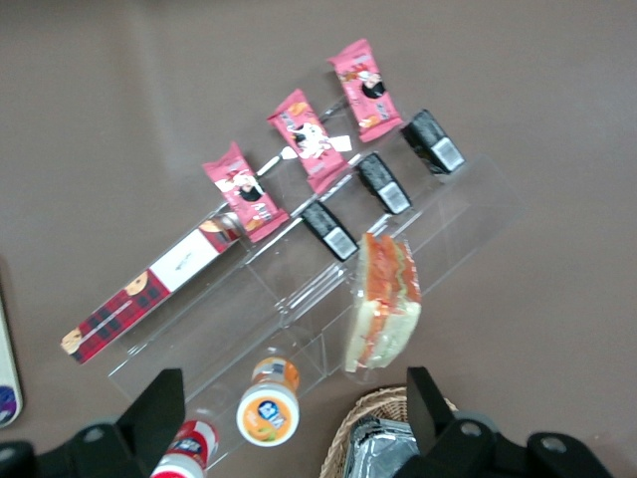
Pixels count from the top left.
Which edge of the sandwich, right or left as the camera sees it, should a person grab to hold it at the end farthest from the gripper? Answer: Right.
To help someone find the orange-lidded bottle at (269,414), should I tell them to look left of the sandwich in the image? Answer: Yes.
